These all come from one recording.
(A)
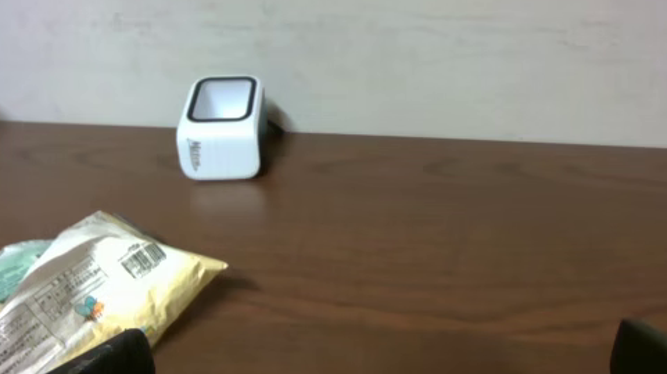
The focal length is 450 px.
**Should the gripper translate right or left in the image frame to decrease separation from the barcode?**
left

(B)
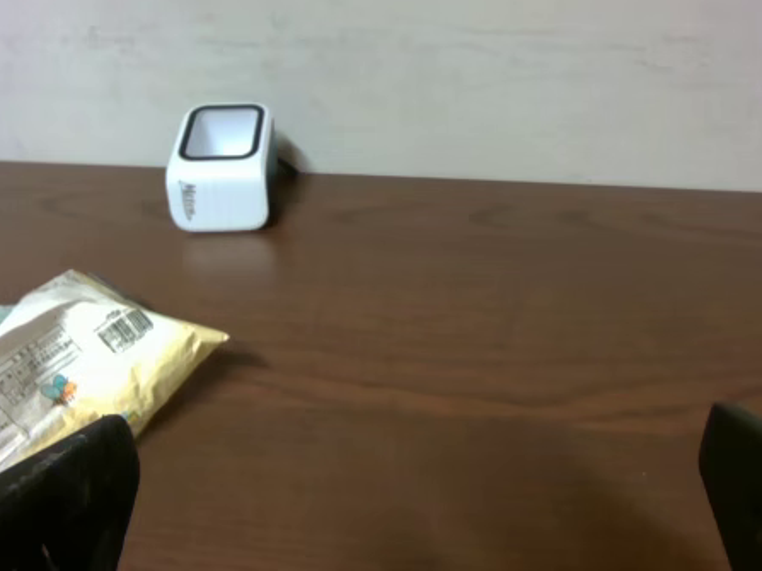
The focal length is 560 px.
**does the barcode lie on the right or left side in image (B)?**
left

